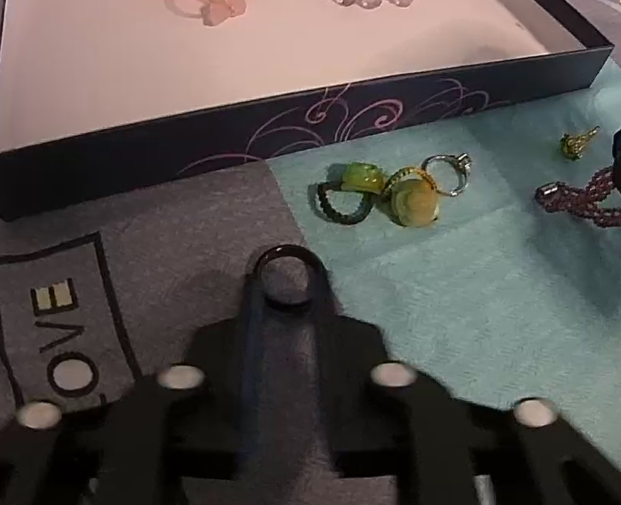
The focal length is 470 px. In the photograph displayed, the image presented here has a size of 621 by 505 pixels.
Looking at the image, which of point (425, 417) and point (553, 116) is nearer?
point (425, 417)

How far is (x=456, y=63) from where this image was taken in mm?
210

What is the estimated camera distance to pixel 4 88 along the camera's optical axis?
0.514ft

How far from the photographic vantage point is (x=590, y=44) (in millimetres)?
209

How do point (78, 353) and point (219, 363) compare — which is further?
point (78, 353)

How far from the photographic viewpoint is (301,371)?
0.13 m

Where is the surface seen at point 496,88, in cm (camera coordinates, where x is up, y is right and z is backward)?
(6.8, 8.2, -18.1)

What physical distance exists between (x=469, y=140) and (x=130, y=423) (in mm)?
168

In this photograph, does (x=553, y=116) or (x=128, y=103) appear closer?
(x=128, y=103)

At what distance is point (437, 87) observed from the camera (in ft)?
0.53

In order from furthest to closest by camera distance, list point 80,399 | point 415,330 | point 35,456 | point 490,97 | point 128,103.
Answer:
point 490,97, point 128,103, point 415,330, point 80,399, point 35,456

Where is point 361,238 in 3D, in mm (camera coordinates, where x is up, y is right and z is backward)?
(4, 17, -154)

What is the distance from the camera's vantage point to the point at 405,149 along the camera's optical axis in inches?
6.94

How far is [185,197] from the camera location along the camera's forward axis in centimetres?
15.0

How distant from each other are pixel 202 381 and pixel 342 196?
0.314 ft

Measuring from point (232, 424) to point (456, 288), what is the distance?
0.10m

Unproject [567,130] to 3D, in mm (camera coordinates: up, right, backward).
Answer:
(55, 129, -201)

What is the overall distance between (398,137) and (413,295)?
0.07 metres

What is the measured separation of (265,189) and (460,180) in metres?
0.08

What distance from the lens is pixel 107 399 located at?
0.12 meters

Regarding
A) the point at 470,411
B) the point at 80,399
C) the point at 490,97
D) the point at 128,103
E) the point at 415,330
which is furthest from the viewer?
the point at 490,97

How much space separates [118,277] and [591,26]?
10.44 inches

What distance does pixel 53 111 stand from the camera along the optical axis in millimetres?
156
